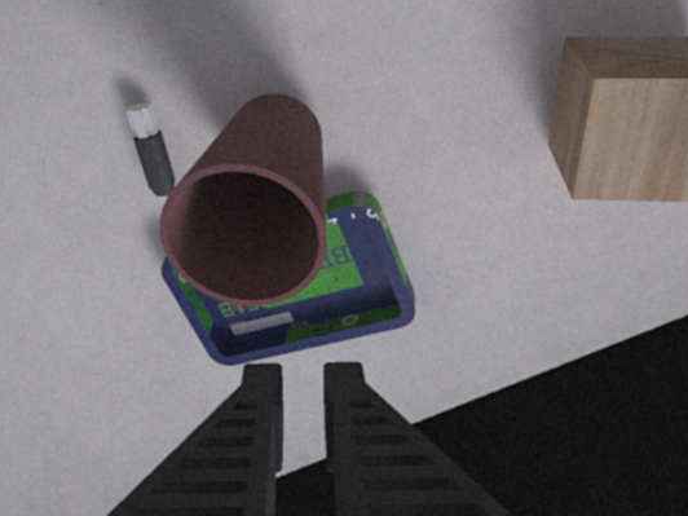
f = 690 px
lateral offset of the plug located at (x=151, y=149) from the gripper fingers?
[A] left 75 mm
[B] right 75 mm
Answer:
[A] left 75 mm
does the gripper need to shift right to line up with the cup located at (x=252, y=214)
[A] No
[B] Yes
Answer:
[A] No
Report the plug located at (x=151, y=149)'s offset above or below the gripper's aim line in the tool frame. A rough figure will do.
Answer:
up 17 mm
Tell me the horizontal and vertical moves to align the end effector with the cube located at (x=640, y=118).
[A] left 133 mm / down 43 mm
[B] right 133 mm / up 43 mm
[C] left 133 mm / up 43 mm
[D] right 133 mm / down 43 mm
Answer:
[B] right 133 mm / up 43 mm
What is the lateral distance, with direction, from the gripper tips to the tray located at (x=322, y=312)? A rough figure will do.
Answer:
right 13 mm
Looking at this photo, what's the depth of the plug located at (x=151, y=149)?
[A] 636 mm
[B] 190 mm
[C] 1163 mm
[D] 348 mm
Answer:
[D] 348 mm
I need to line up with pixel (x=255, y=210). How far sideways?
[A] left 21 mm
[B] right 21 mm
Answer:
[A] left 21 mm
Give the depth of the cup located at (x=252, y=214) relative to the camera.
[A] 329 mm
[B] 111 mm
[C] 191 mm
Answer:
[A] 329 mm
